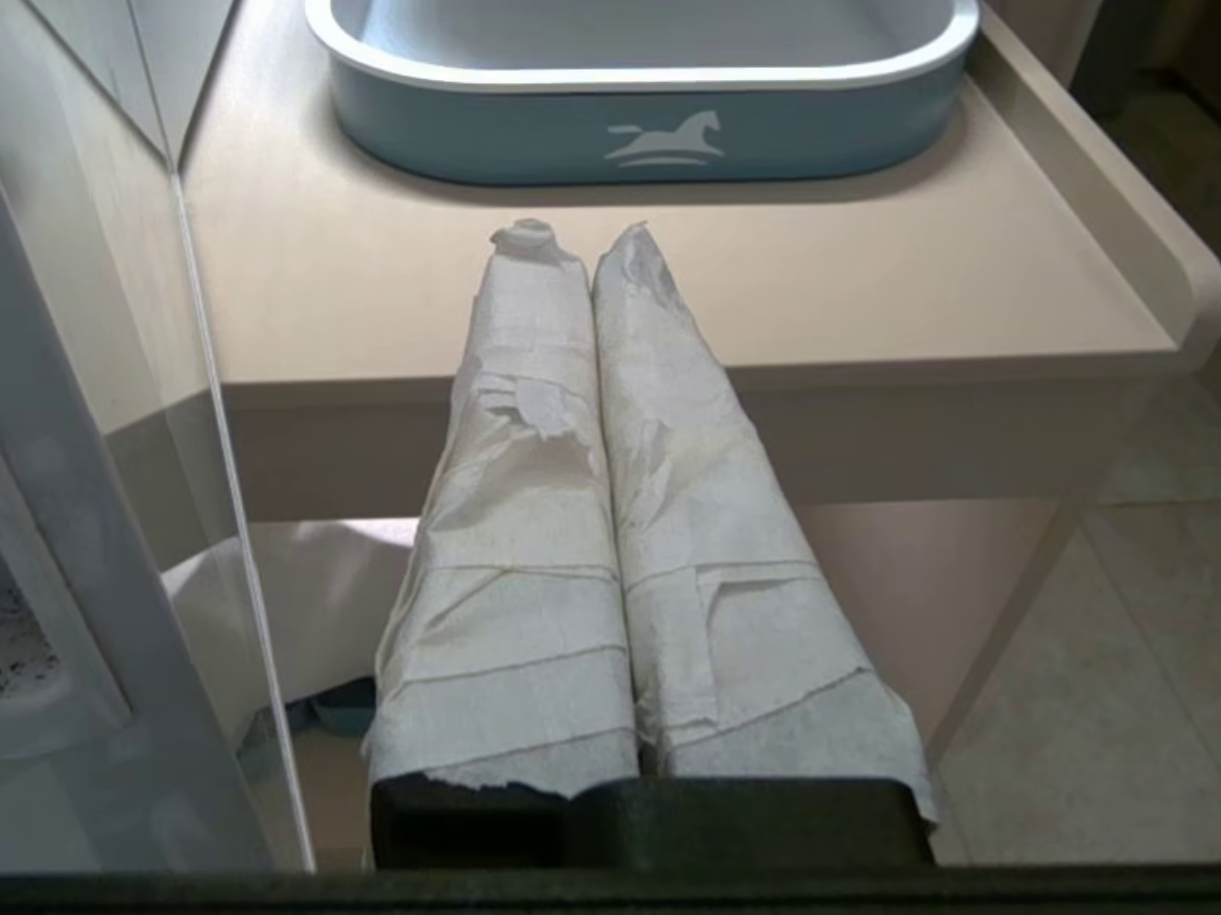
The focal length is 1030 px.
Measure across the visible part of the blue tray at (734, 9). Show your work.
Real size ~ 34.0 cm
Endpoints: (309, 27), (976, 0)
Size in the image = sqrt((976 - 309)**2 + (27 - 0)**2) = 668 px
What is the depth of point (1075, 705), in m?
1.24
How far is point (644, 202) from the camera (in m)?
0.49
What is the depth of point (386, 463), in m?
0.45
